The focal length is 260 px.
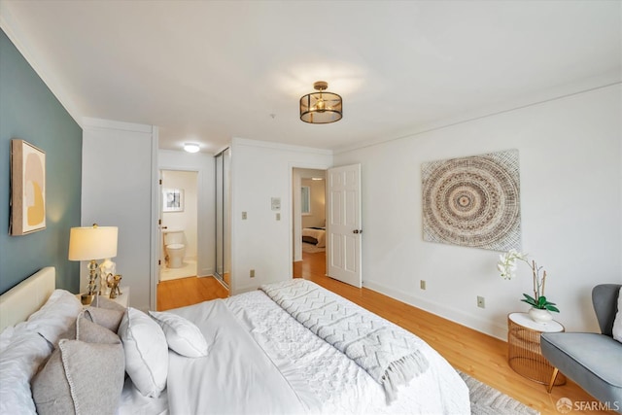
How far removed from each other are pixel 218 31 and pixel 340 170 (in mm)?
3162

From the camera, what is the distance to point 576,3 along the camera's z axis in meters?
1.34

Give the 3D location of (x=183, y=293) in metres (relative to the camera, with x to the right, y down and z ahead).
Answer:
(-2.01, 1.34, 4.07)

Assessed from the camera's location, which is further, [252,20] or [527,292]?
[527,292]

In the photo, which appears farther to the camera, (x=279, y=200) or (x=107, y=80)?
(x=279, y=200)

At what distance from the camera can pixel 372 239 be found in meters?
4.09

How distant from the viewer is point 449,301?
3064 millimetres

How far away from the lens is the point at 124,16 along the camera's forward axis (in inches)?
54.8

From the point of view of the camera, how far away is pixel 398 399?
1.23 m

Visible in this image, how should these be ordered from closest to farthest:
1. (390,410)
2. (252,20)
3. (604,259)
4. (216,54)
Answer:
(390,410) → (252,20) → (216,54) → (604,259)

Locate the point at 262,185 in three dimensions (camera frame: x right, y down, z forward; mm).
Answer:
(-751, -349, 4047)

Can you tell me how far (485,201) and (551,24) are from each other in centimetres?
165

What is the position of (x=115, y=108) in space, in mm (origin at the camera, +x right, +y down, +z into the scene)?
(-2014, -1019, 2666)

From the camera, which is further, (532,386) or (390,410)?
(532,386)

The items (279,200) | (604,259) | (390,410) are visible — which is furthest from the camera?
(279,200)

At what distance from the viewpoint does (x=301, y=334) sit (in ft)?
5.33

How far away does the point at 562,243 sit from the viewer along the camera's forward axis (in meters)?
2.27

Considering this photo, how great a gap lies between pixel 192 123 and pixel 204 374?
280cm

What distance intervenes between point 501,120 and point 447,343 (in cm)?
229

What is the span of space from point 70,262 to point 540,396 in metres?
4.11

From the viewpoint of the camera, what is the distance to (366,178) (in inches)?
164

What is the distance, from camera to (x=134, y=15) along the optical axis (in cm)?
138

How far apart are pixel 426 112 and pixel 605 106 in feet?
4.46
